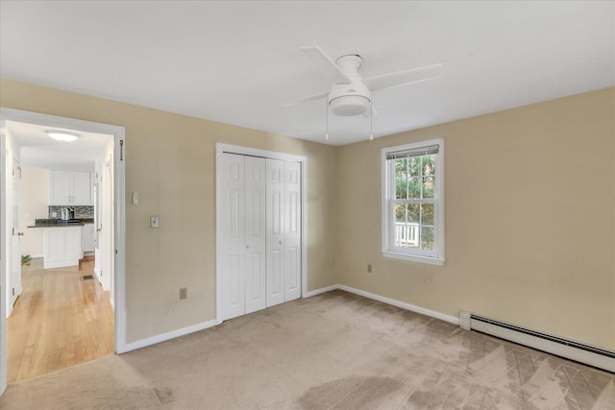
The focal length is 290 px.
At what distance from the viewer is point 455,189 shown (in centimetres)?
346

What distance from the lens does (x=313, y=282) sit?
4.58m

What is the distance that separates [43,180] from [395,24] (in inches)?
366

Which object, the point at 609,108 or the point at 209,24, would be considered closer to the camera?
the point at 209,24

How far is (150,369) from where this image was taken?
2.50 metres

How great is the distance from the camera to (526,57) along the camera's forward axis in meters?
1.97

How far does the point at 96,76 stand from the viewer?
224 centimetres

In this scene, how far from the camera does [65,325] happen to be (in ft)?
11.1

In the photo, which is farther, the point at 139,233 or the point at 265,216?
the point at 265,216

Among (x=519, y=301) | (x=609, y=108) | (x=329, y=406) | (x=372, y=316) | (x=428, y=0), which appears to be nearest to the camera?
(x=428, y=0)

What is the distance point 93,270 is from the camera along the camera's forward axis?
6113 millimetres

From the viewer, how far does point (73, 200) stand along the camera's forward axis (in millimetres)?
7664

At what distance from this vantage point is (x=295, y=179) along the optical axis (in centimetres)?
436

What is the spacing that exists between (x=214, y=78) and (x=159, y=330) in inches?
99.5

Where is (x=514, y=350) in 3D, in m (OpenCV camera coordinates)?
(1.96, 1.38, 2.77)

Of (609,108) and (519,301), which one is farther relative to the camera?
(519,301)

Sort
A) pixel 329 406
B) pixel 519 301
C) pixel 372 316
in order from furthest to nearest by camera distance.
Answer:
pixel 372 316, pixel 519 301, pixel 329 406

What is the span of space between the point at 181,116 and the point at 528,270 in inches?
155

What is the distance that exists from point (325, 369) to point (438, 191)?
7.92 ft

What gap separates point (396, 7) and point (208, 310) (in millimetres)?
3333

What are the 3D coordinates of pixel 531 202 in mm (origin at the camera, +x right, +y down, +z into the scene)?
(2220, -29, 2893)

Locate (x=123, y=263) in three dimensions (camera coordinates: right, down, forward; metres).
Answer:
(-1.75, 0.56, 2.78)

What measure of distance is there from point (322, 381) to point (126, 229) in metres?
2.25
